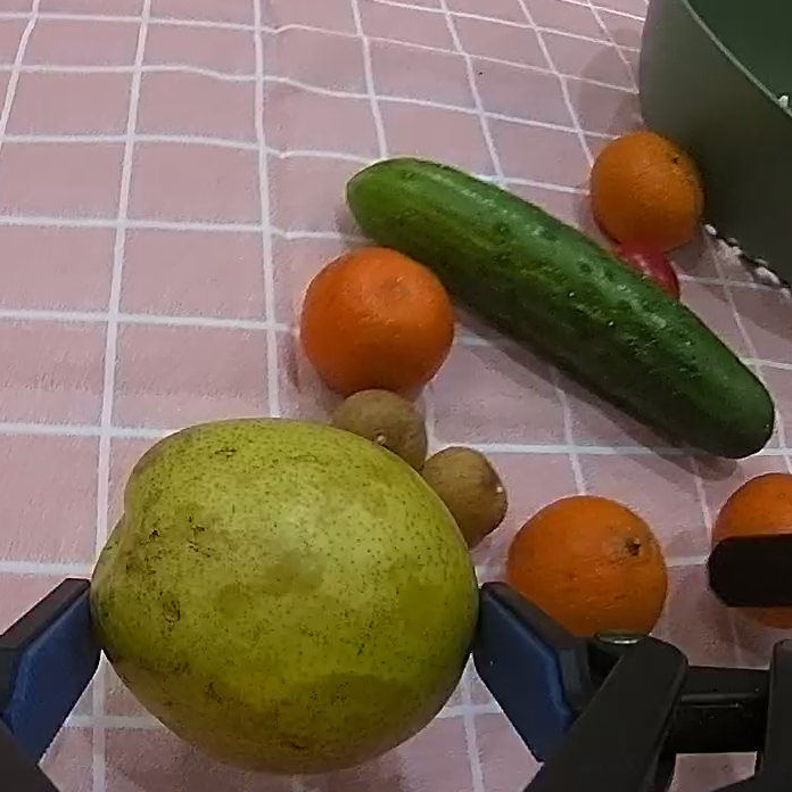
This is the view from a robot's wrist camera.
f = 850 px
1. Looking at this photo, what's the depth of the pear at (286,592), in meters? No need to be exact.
0.12 m
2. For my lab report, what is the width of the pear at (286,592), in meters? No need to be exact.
0.06 m
